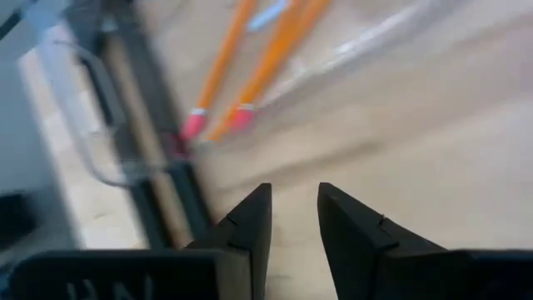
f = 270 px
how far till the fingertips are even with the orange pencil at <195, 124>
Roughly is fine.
6 inches
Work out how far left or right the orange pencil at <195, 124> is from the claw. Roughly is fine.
3 inches to the left
